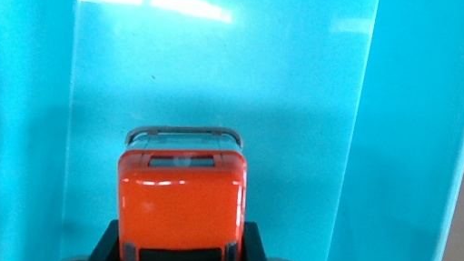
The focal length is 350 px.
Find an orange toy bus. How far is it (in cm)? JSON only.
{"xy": [182, 175], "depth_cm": 11.7}
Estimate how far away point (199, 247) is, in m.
0.117
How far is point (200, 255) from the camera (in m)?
0.118
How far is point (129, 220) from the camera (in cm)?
11.7
